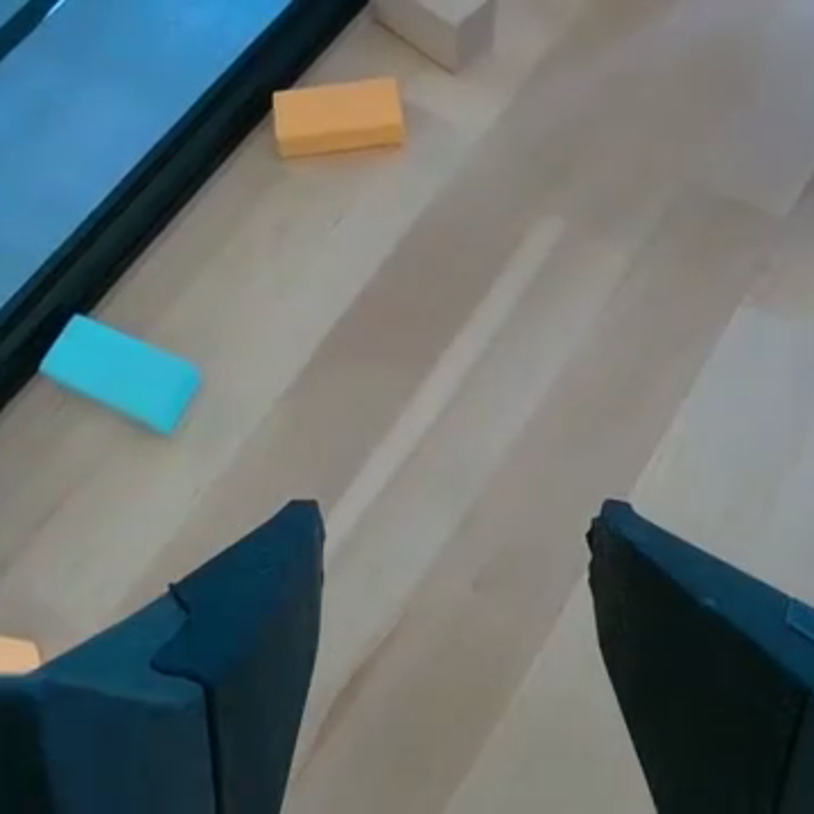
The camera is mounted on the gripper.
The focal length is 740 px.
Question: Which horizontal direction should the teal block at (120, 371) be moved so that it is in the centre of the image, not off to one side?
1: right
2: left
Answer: 1: right

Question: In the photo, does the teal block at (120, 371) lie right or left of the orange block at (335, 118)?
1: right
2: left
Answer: 2: left

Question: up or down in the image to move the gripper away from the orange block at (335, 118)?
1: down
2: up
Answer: 1: down

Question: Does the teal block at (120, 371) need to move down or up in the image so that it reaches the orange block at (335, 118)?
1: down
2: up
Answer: 2: up

